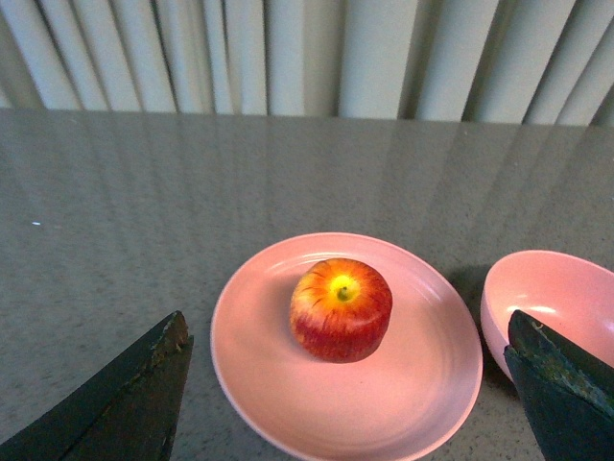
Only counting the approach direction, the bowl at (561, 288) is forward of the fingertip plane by 17.5 cm.
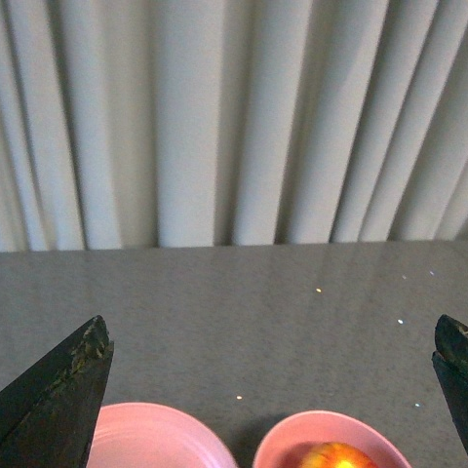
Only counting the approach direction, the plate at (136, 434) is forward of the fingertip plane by 14.1 cm.
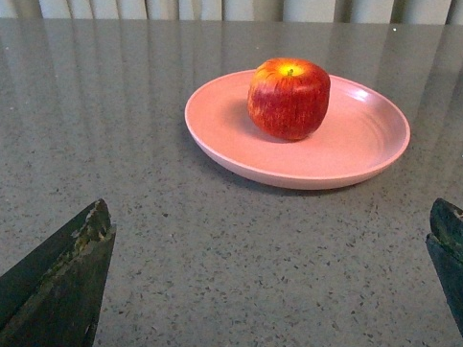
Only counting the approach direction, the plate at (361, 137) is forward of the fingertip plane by 21.8 cm.
